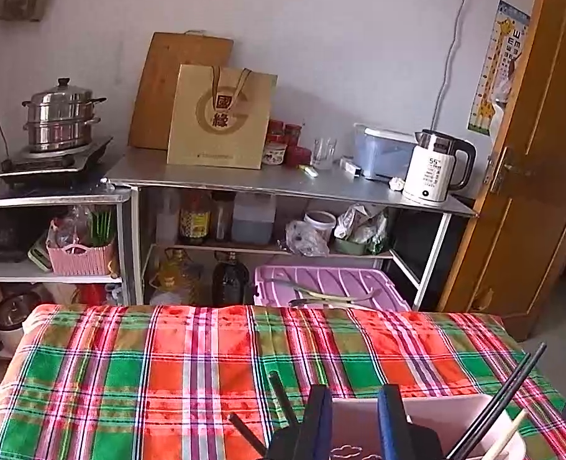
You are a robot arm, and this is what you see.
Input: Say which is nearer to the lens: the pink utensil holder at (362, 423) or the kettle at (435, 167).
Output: The pink utensil holder
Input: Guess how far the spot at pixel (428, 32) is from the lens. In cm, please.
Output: ~138.2 centimetres
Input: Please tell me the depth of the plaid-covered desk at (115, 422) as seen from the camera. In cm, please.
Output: ~33.5 centimetres
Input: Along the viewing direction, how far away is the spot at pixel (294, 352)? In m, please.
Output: ~0.474 metres
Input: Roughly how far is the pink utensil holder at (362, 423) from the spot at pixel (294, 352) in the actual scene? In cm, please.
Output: ~23.7 centimetres
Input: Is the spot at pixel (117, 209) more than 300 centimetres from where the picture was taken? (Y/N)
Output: N
